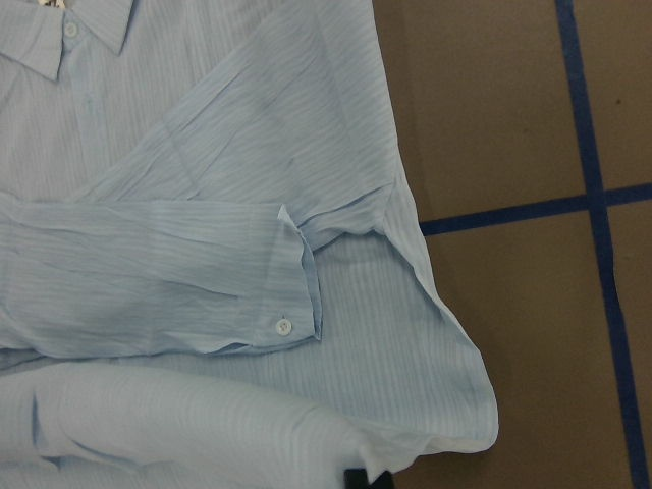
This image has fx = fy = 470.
distance camera the small white cuff button at x=282, y=324
Report lengths in m. Round it. Tell me briefly.
Answer:
The camera is 0.35 metres from the small white cuff button at x=282, y=324.
Tell me the distance from the viewpoint to the point at x=47, y=455. Report lengths in m. Round it. Tell me briefly.
Answer:
The camera is 0.31 metres from the point at x=47, y=455.
Distance of the point at x=60, y=460 from the lens, in m? Round it. Tell me briefly.
Answer:
About 0.35 metres.
Estimate the camera's range to the point at x=484, y=431. Report lengths in m. Round it. Tell me briefly.
Answer:
Around 0.31 metres.
Estimate the distance that separates the point at x=416, y=274 and the small white cuff button at x=282, y=324. Report lengths in m. Round it. Tell me briefly.
Answer:
That's roughly 0.11 metres.
